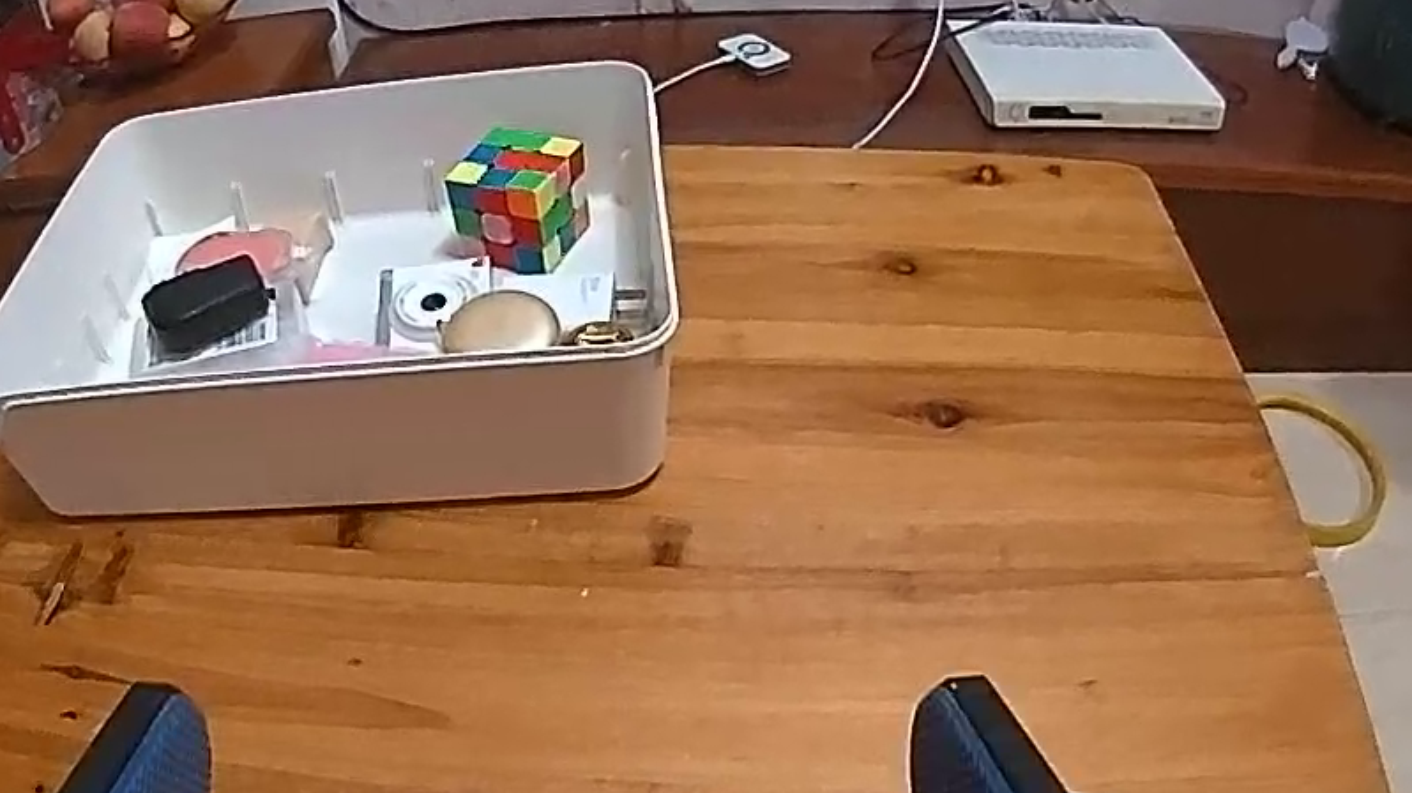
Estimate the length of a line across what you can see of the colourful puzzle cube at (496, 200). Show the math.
Real size ≈ 7.3 cm
Edge pixels: (447, 200), (585, 200)
Size in pixels = 585 - 447 = 138 px
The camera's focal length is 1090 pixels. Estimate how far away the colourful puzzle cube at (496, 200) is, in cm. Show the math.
Distance = focal length × real size / size in pixels = 1090 × 7.3 / 138 = 57.7 cm
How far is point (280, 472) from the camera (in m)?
0.448
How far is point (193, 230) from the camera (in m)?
0.633
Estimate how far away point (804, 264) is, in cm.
56.7
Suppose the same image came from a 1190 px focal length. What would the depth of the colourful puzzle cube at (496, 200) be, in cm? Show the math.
Distance = focal length × real size / size in pixels = 1190 × 7.3 / 138 = 62.9 cm
